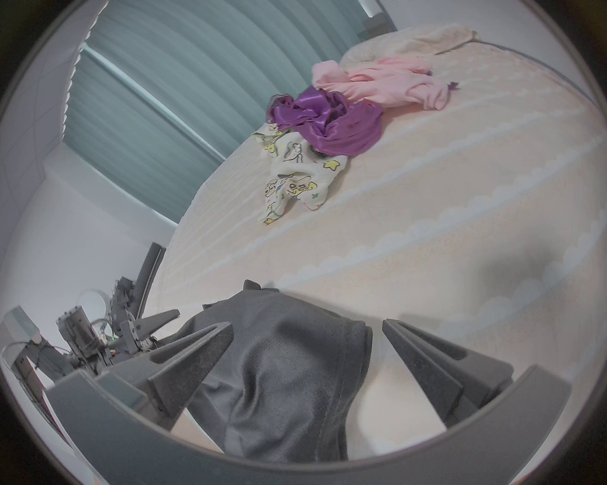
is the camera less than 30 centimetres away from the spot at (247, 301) Yes
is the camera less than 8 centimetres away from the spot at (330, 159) No
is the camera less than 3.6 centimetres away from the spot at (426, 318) No
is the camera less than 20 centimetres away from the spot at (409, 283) Yes
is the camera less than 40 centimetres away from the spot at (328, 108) Yes
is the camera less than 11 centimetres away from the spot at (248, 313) No
